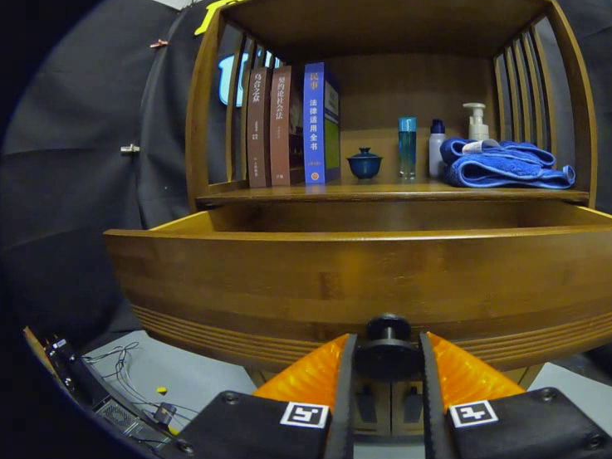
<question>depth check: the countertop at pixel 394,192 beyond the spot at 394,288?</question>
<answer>yep</answer>
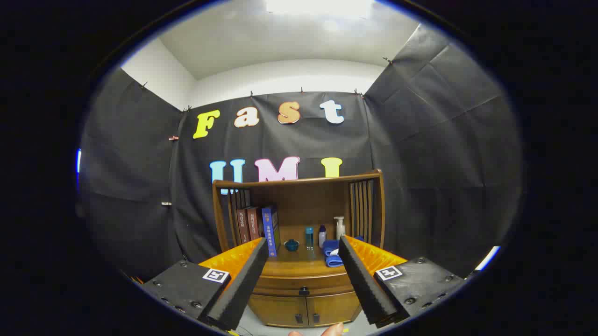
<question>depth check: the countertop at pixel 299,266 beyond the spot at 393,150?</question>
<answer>nope</answer>
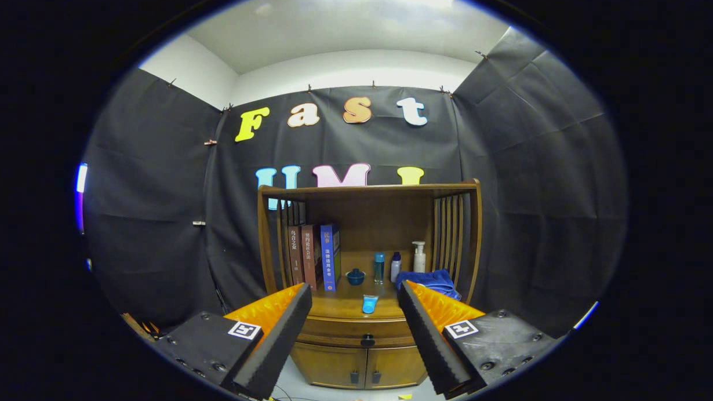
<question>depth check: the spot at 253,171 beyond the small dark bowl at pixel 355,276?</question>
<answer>yep</answer>
